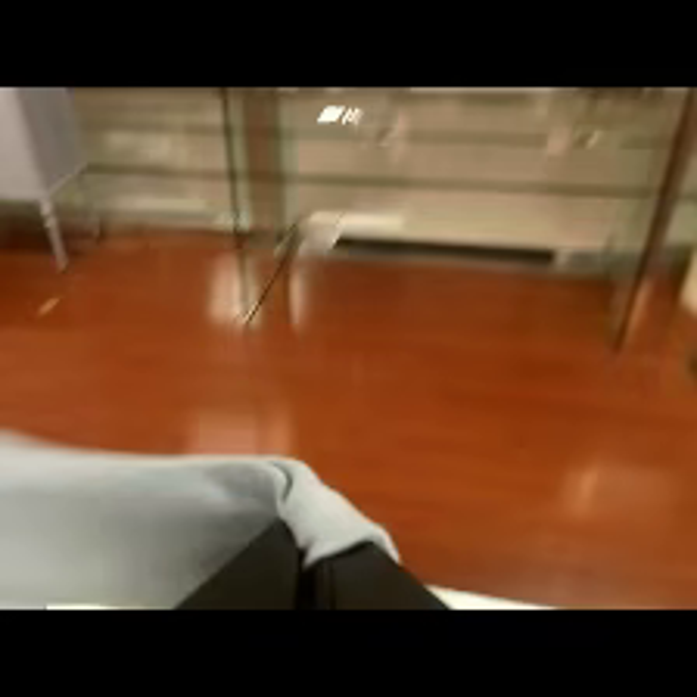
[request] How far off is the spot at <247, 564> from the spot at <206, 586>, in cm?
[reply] I get 1.8 cm.
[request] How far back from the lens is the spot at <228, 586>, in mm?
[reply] The camera is 143 mm from the spot at <228, 586>.
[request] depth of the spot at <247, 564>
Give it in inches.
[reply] Maybe 6.1 in.
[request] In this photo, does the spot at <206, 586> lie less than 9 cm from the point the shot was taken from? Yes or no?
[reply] No
